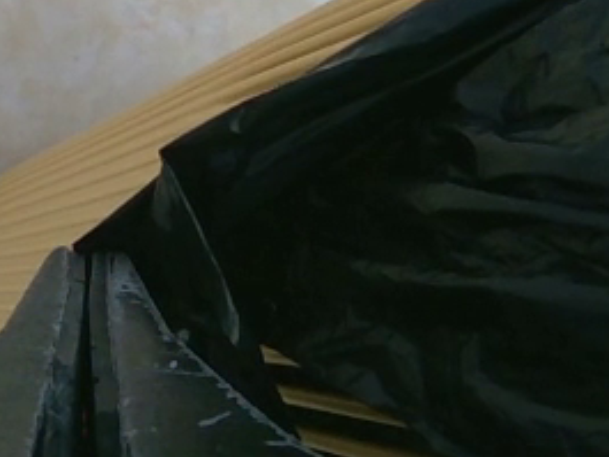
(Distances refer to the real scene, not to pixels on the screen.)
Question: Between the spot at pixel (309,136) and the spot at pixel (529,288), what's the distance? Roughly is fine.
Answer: 0.03 m.

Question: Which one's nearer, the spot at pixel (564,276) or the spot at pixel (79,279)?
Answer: The spot at pixel (564,276).

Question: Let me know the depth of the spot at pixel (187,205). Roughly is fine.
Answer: 0.13 m.

